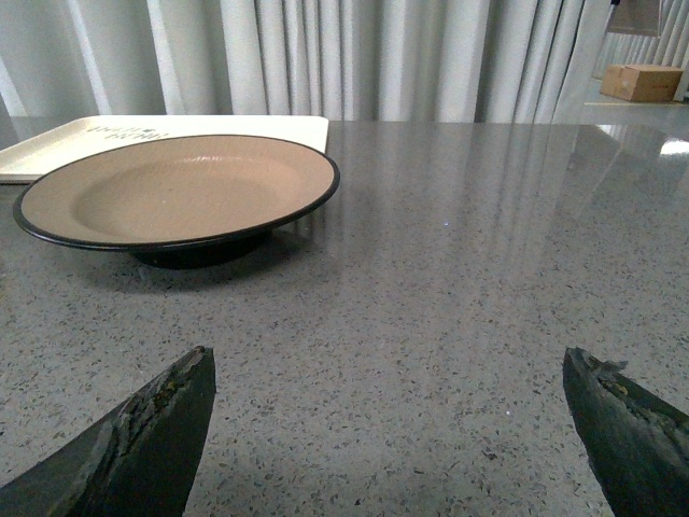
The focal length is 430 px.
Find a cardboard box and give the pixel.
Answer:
(643, 82)

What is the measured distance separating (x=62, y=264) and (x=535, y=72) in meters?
0.67

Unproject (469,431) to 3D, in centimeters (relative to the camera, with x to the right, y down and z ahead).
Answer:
(5.4, 7.2, 18.4)

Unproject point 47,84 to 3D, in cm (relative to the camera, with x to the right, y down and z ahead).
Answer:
(-50.4, -30.4, 72.0)

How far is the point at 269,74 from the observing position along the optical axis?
681mm

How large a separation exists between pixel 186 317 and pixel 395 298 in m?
0.13

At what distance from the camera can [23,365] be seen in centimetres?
21.5

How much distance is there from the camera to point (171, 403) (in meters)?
0.08

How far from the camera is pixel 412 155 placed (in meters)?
0.54

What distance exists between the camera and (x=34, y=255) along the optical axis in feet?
1.01

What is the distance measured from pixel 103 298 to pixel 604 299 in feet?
1.04

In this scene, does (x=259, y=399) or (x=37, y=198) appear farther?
(x=37, y=198)

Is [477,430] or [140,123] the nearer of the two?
[477,430]

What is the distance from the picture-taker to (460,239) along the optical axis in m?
0.34

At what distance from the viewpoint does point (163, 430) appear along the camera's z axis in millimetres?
76

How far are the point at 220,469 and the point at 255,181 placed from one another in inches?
10.36

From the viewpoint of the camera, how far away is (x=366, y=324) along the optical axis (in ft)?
0.81

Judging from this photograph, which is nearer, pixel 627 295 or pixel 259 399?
pixel 259 399
